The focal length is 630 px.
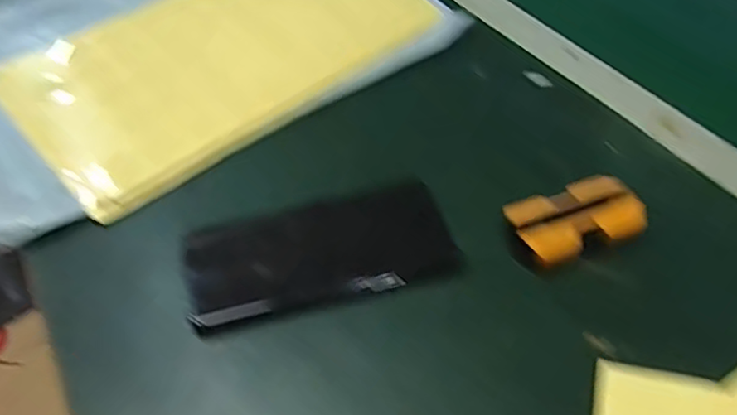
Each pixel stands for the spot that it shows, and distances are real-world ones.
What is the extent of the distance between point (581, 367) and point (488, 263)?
7.5 cm

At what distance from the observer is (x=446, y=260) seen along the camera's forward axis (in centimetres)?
36.1

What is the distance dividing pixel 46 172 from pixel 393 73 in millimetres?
254

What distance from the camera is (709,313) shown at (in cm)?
33.1

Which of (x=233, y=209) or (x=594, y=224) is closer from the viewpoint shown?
(x=594, y=224)

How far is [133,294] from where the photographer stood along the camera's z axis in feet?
1.20

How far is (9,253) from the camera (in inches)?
15.55

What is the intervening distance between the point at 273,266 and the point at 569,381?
0.17 meters

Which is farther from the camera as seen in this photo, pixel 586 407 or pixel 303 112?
pixel 303 112

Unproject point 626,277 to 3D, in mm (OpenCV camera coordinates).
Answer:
(144, 39, 349)

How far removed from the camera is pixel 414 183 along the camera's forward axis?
0.40m

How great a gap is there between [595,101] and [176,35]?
12.77 inches

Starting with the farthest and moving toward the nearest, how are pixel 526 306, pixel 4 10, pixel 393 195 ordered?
pixel 4 10 → pixel 393 195 → pixel 526 306

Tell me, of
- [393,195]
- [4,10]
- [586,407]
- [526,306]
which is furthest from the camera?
[4,10]

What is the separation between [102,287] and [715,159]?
0.40 metres

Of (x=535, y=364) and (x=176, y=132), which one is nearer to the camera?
(x=535, y=364)

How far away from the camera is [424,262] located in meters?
0.36

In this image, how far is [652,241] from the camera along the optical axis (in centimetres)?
36.5

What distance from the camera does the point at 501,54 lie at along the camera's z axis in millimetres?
508

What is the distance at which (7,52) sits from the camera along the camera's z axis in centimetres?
50.3

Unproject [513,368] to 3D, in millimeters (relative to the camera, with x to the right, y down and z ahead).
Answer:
(74, 82, 322)

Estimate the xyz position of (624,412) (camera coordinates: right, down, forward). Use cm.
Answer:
(12.1, 9.7, 29.6)

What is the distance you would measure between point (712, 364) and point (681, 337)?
0.74 inches
